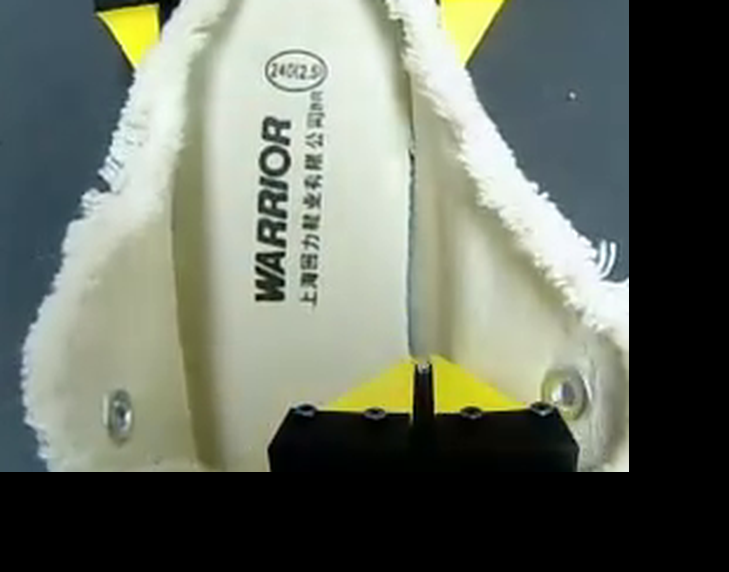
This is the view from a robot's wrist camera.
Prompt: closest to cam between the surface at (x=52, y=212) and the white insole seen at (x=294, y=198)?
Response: The white insole seen at (x=294, y=198).

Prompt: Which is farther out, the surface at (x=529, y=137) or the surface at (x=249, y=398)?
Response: The surface at (x=529, y=137) is further away.

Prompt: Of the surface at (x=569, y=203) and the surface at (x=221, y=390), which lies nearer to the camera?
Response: The surface at (x=221, y=390), it seems.

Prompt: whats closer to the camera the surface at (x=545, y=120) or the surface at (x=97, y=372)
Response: the surface at (x=97, y=372)

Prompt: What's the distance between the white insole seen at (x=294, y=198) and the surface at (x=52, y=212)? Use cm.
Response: Just about 9.6 centimeters.

